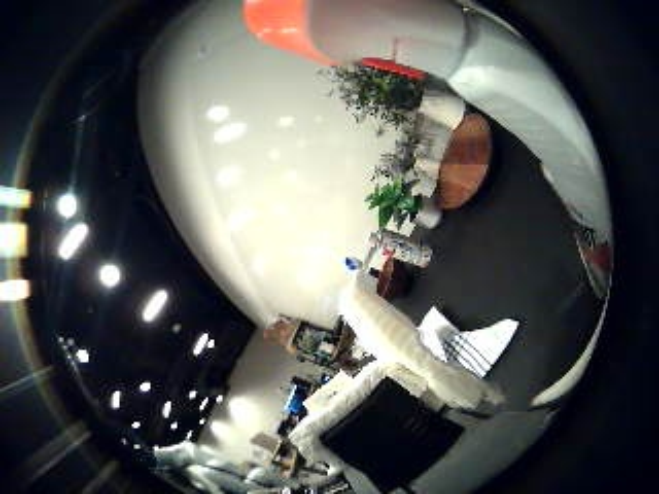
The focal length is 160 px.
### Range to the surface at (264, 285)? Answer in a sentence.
From the lens, the surface at (264, 285) is about 1999 millimetres away.

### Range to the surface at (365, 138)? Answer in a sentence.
From the lens, the surface at (365, 138) is about 537 millimetres away.

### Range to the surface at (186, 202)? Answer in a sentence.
From the lens, the surface at (186, 202) is about 1553 millimetres away.

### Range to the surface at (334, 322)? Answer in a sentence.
From the lens, the surface at (334, 322) is about 1952 millimetres away.

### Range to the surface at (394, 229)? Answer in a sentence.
From the lens, the surface at (394, 229) is about 769 millimetres away.

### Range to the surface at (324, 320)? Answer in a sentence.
From the lens, the surface at (324, 320) is about 2024 millimetres away.

